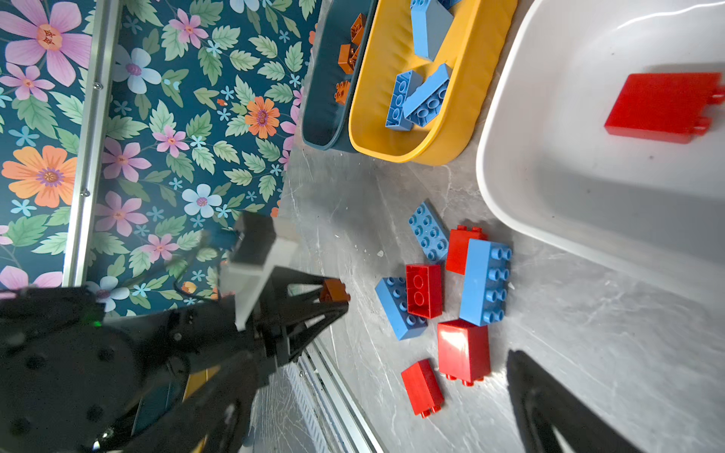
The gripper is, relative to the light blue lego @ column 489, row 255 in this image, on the left.
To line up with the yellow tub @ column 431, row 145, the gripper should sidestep right.
